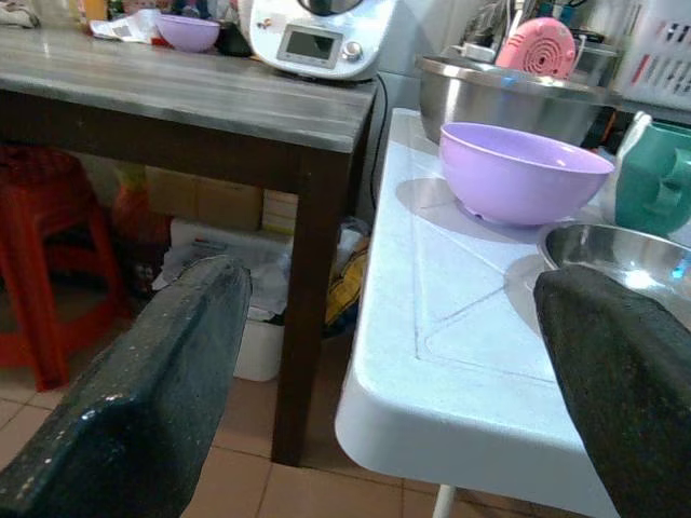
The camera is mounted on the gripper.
- Which is farther away in this picture, pixel (485, 132) or pixel (466, 50)?
- pixel (466, 50)
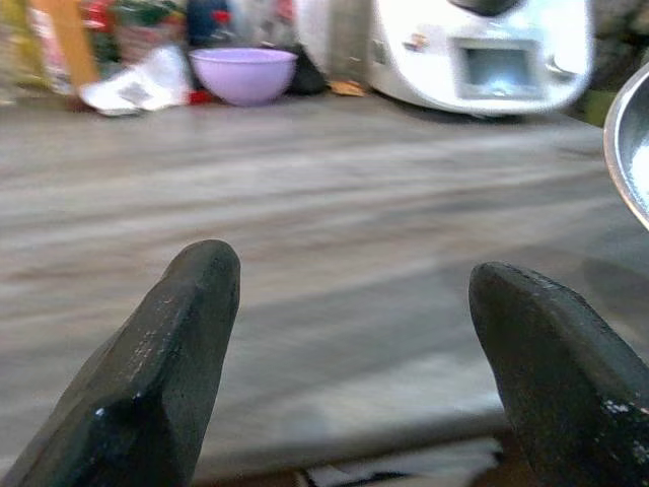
- Which is farther away in this picture, pixel (68, 311) or pixel (172, 109)?
- pixel (172, 109)
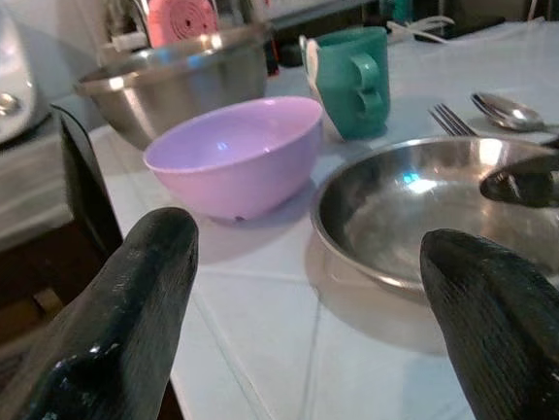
- Which is farther away in this picture, pixel (208, 316) or pixel (0, 270)?
- pixel (0, 270)
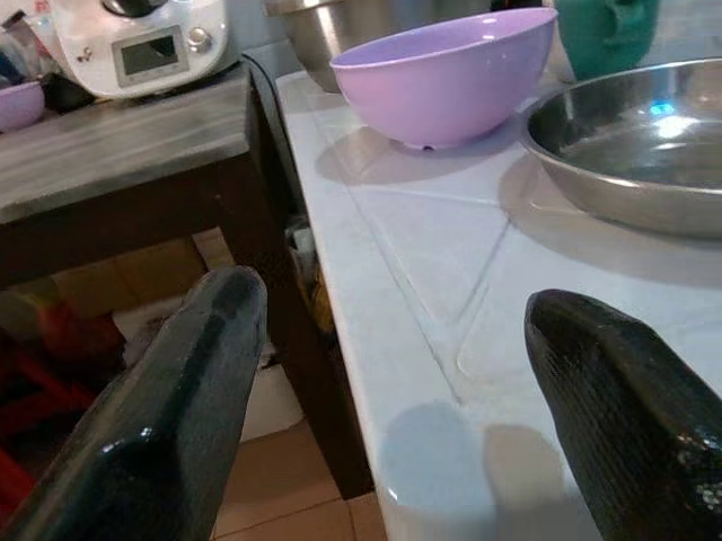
- Which is farther away in this picture, pixel (633, 206) or pixel (447, 515)?
- pixel (633, 206)
